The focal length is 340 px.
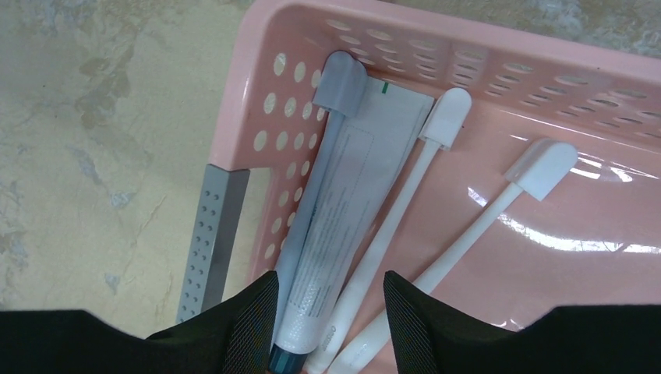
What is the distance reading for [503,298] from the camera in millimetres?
177

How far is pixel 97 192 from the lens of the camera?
258 mm

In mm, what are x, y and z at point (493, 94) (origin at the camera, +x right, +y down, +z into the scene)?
(70, -43, 149)

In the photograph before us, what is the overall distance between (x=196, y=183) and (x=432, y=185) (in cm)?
15.4

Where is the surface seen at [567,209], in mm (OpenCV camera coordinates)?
(112, 9, 162)

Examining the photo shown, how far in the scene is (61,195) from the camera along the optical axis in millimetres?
270

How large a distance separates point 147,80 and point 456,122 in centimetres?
20.2

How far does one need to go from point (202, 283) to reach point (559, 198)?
0.17 m

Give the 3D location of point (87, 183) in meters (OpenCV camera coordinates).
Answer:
(-0.193, -0.006, 0.260)

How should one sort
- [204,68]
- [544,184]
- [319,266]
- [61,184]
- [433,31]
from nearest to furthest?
[433,31], [544,184], [319,266], [204,68], [61,184]

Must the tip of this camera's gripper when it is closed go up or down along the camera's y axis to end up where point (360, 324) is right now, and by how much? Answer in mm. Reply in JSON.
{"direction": "down", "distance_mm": 44}

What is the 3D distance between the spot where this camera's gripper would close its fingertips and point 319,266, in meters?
0.03

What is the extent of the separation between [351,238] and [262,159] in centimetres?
6.6

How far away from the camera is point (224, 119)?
0.12 metres

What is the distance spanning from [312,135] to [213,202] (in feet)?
0.21

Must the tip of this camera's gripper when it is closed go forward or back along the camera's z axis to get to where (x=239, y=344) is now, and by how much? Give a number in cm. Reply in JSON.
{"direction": "back", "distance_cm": 6.7}

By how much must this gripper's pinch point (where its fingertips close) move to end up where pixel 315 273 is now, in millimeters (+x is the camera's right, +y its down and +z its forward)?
(-9, 7, 31)

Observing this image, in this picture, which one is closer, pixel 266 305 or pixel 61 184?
pixel 266 305

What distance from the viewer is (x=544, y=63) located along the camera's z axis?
0.09m

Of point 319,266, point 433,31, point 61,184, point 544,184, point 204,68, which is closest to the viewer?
point 433,31

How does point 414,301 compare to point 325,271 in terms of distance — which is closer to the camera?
point 414,301

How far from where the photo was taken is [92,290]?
0.28 metres

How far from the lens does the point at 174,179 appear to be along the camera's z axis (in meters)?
0.23

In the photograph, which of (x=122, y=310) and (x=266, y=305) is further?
(x=122, y=310)

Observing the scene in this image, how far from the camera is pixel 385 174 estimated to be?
0.17 m

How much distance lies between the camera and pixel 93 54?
0.782 feet

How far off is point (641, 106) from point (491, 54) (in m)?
0.05
